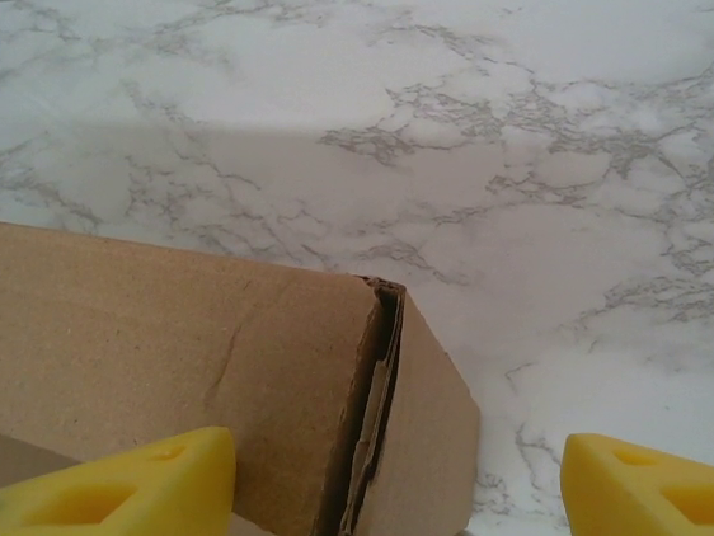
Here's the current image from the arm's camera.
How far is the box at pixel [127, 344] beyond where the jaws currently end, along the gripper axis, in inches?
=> 0.9 in
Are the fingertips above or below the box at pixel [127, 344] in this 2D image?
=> below
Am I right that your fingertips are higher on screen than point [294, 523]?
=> yes
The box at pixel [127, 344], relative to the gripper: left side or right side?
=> left
